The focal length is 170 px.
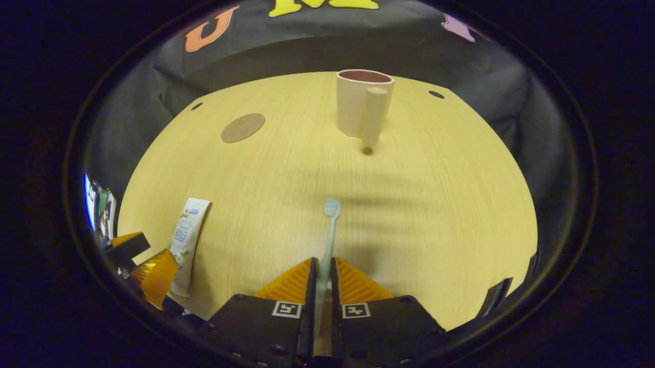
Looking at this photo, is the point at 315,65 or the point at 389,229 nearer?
the point at 389,229

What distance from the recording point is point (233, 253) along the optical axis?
0.150m

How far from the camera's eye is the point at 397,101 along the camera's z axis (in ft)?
1.001

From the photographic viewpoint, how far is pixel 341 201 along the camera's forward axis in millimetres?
182

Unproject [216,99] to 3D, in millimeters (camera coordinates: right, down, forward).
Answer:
(-400, -362, 396)

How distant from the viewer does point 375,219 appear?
0.553ft

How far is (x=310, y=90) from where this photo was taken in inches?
13.53

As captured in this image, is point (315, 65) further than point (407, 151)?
Yes

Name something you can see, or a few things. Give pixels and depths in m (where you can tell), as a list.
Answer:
- toothpaste [187, 235]
- pale blue toothbrush [330, 230]: 0.164 m
- beige cup [364, 105]

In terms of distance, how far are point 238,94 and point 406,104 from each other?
491mm

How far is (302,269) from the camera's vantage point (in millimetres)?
117

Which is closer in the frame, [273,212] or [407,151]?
[273,212]

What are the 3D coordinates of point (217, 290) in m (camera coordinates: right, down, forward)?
(-0.133, 0.138, 0.122)

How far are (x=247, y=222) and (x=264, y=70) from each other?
2.057ft

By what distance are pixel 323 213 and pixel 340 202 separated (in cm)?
2.3

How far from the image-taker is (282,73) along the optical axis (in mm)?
452

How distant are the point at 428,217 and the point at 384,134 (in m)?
0.159

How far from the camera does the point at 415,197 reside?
0.179 m
